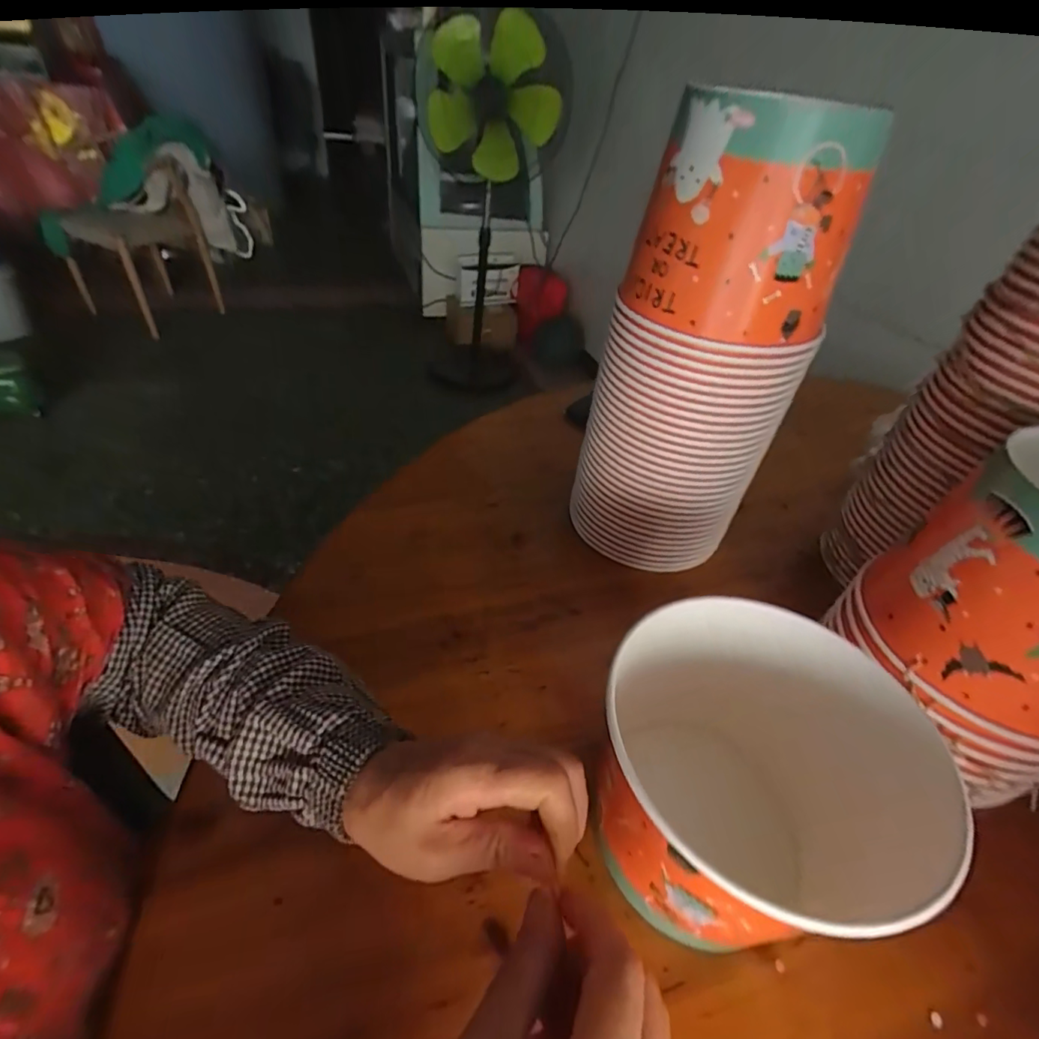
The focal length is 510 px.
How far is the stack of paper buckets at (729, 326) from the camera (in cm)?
43.4
